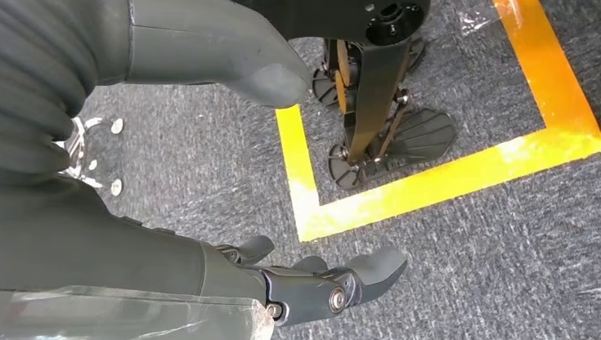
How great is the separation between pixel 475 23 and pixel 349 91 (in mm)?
422

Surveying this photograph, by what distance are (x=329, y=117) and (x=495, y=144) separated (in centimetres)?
34.4

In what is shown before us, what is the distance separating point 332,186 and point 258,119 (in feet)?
0.925

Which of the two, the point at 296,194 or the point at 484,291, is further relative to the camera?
the point at 296,194

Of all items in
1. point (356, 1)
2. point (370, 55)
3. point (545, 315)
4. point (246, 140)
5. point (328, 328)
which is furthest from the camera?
point (246, 140)

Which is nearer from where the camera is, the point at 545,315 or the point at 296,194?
the point at 545,315

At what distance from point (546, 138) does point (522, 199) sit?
0.110m

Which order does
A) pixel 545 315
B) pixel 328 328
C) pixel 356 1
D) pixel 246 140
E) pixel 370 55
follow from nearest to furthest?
pixel 356 1, pixel 370 55, pixel 545 315, pixel 328 328, pixel 246 140

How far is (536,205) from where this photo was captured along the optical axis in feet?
1.843

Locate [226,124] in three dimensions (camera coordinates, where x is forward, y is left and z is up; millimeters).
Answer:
(962, 201, 123)

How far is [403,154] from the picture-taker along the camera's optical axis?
67.6 centimetres

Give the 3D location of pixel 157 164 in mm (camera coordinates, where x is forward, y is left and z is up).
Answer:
(1073, 431, 16)

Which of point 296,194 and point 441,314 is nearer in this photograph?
point 441,314

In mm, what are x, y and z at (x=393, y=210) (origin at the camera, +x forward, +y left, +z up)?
(681, -182, -79)

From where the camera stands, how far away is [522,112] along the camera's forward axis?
23.67 inches

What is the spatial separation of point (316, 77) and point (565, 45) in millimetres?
479

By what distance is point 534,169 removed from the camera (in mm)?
574

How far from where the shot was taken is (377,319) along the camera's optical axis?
0.651m

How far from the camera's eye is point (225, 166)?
93.1 centimetres

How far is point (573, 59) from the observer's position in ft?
1.896

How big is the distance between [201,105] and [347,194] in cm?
53.4

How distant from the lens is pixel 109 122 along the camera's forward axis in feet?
4.119

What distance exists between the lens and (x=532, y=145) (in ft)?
1.914
